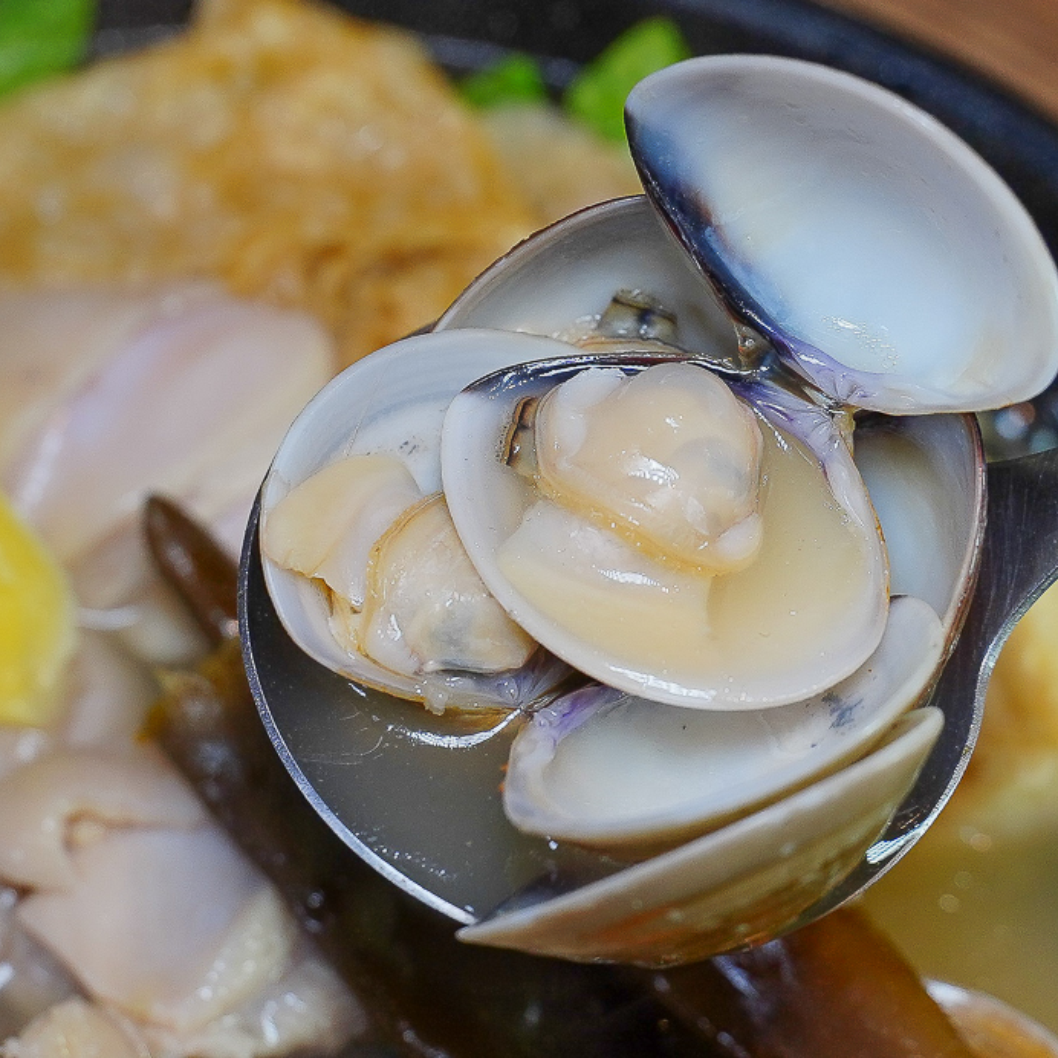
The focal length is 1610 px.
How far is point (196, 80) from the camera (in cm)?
21.5
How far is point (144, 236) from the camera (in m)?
0.21
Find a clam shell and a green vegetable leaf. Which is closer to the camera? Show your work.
Clam shell: pixel (728, 872), depth ≈ 11.8 cm
Green vegetable leaf: pixel (623, 74), depth ≈ 21.4 cm
Comparison: 11.8 < 21.4
Answer: clam shell
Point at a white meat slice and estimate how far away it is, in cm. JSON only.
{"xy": [165, 927], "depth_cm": 16.7}
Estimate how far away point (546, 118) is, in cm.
22.5
